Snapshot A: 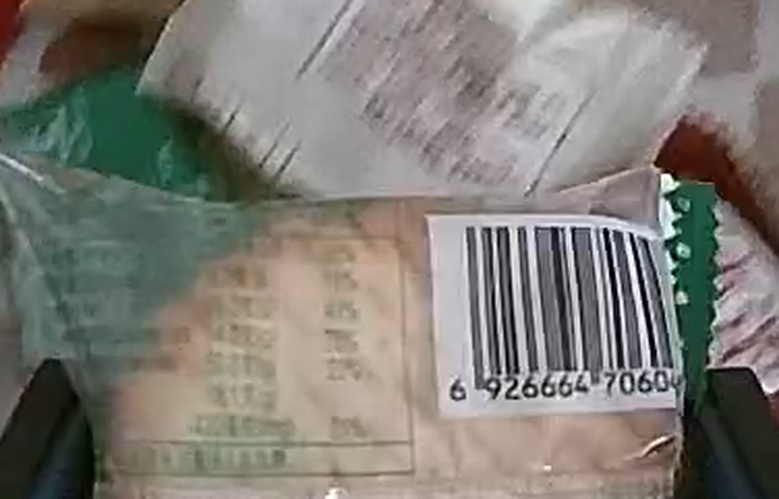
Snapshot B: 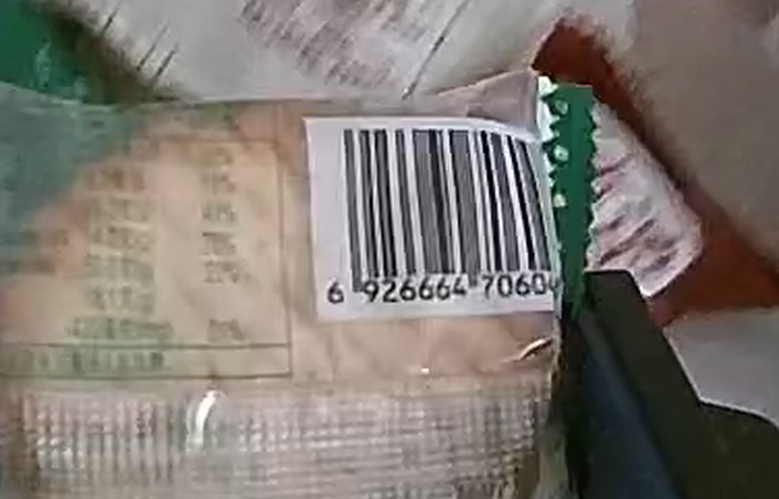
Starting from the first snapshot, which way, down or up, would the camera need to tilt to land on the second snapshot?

Down.

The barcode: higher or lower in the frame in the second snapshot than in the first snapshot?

Higher.

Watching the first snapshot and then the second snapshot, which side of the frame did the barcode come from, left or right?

Right.

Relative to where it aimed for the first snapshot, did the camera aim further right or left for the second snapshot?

Right.

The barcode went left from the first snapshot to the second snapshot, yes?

Yes.

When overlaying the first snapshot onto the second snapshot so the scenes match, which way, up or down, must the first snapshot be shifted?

Up.

